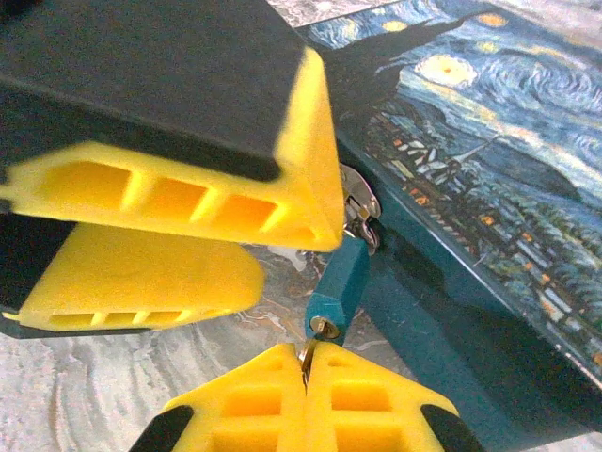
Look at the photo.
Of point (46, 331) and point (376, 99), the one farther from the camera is point (376, 99).
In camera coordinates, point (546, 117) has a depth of 0.12 m.
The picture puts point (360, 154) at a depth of 0.11 m.
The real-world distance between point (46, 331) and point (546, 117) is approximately 0.17 m.
